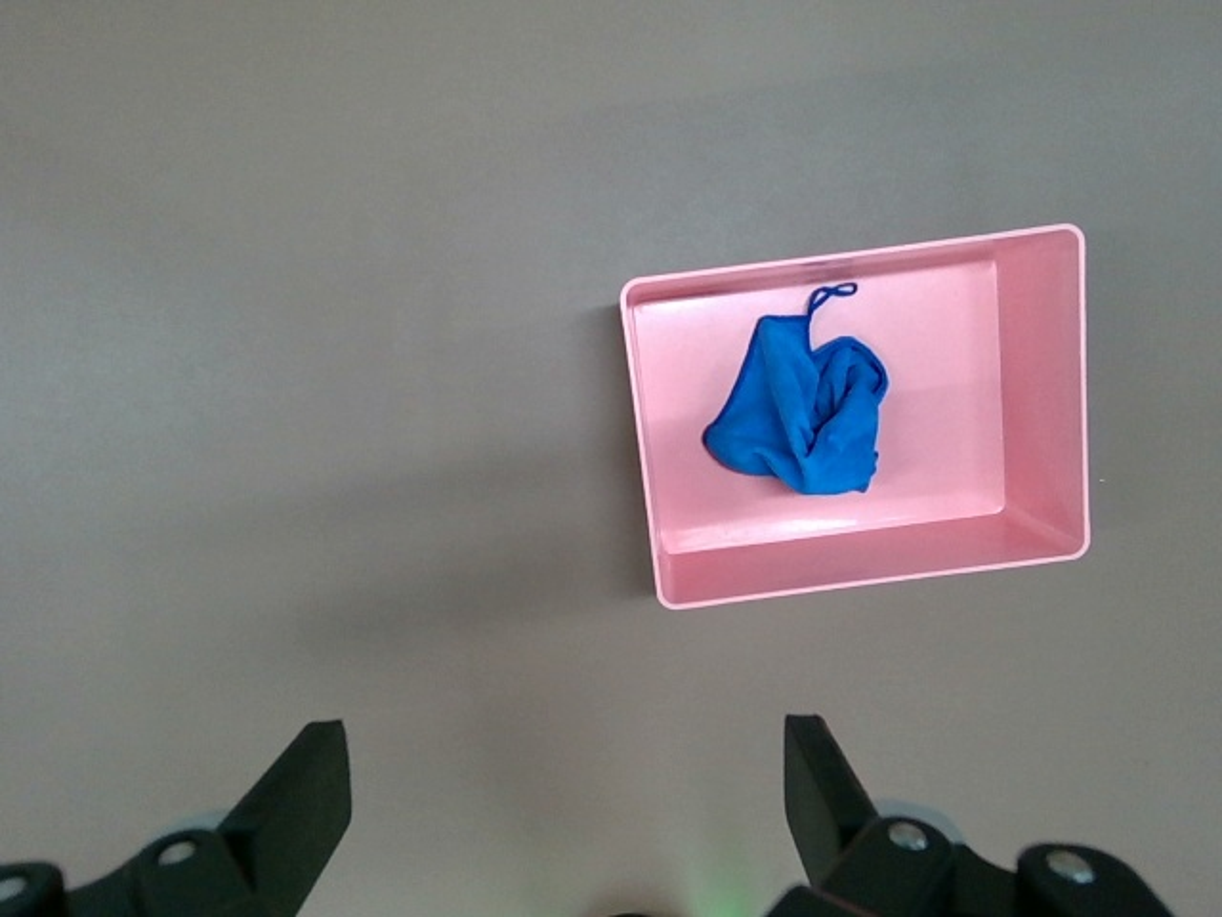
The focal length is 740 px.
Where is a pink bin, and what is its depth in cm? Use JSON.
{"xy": [974, 323], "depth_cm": 61.0}
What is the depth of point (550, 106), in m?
0.580
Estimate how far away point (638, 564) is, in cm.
64.8
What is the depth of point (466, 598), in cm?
65.2
